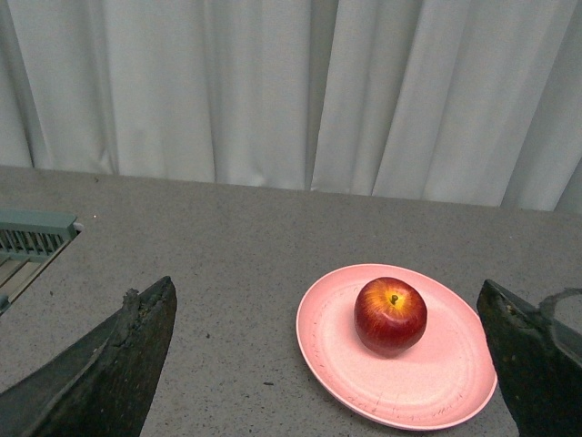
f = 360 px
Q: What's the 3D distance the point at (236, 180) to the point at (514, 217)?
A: The distance of the point at (236, 180) from the point at (514, 217) is about 22.1 inches.
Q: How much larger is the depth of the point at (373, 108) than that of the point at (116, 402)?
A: Relative to the camera, the point at (373, 108) is deeper than the point at (116, 402) by 23.0 inches.
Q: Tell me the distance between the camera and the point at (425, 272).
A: The point at (425, 272) is at a depth of 21.7 inches.
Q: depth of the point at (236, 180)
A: Looking through the camera, the point at (236, 180) is about 30.0 inches away.
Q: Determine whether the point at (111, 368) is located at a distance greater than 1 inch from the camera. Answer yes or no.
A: yes
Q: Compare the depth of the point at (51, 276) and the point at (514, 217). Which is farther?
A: Of the point at (51, 276) and the point at (514, 217), the more remote from the camera is the point at (514, 217).
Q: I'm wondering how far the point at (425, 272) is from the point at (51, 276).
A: Measured in 3D, the distance from the point at (51, 276) to the point at (425, 272) is 21.3 inches.
